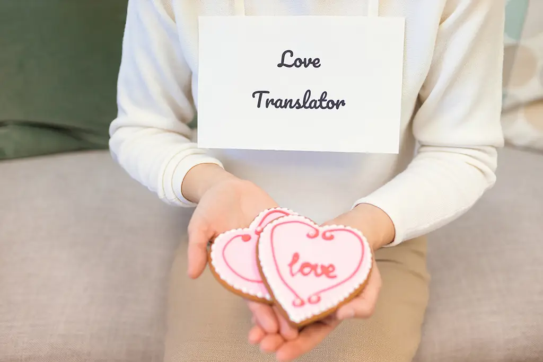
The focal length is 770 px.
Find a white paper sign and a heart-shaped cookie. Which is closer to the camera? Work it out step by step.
White paper sign: pixel (300, 83), depth ~ 95.9 cm
Heart-shaped cookie: pixel (312, 266), depth ~ 85.9 cm
Comparison: 85.9 < 95.9
Closer to the camera: heart-shaped cookie
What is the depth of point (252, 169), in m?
1.098
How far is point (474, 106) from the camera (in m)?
1.011
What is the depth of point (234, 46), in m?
0.962
